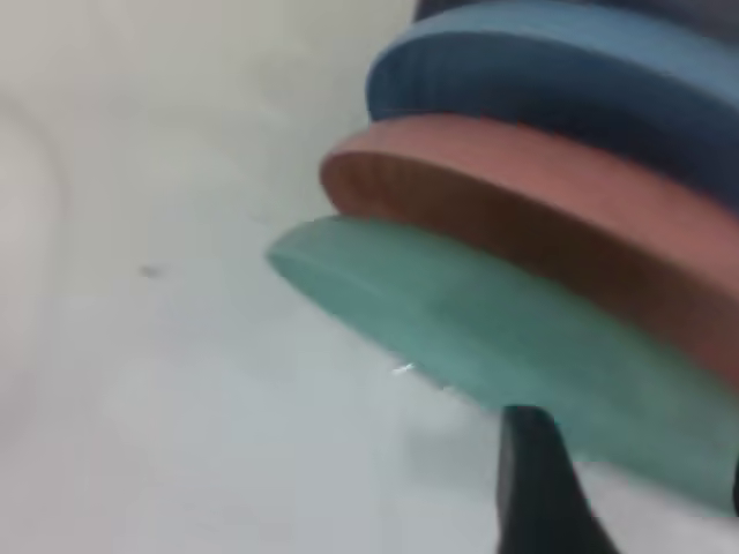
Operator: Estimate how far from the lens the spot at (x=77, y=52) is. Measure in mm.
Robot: 385 mm
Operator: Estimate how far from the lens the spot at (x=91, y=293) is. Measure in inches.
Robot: 14.6 in
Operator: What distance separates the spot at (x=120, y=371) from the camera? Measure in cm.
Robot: 36.5 cm
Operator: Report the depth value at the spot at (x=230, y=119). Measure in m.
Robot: 0.376 m
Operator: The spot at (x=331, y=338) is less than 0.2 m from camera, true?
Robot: no
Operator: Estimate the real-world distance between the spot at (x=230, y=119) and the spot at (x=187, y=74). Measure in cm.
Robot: 3.4 cm
